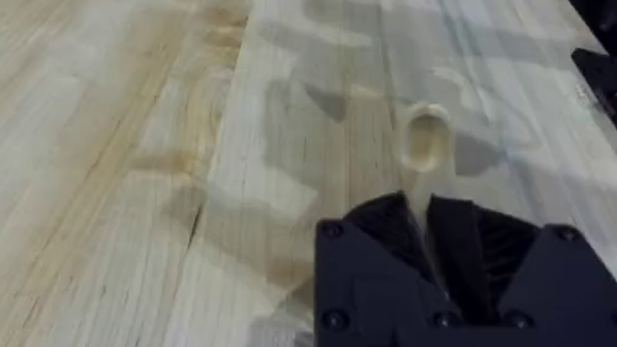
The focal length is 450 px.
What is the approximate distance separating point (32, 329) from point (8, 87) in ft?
0.555

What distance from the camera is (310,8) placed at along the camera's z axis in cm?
45.8

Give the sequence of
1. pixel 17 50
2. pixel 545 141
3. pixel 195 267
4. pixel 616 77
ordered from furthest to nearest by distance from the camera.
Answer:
pixel 616 77 > pixel 545 141 > pixel 17 50 > pixel 195 267

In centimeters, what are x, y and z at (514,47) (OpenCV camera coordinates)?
(23.7, -14.5, 51.4)

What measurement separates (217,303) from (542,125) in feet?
1.132

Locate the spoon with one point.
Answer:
(425,142)

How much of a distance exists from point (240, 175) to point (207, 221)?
4.2 cm

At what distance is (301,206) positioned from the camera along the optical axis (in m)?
0.284

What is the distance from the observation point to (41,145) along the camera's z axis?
0.879 feet

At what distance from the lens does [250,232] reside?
0.861 ft

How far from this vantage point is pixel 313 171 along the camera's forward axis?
0.307 meters

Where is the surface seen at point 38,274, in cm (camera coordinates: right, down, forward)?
(-13.0, 4.9, 21.8)

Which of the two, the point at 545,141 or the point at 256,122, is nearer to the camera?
the point at 256,122

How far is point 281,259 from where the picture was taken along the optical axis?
0.837 ft

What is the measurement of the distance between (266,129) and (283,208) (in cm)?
7.1

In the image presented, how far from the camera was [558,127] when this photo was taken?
0.423 m

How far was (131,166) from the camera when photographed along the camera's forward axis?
0.273 meters

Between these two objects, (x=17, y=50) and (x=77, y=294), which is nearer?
(x=77, y=294)
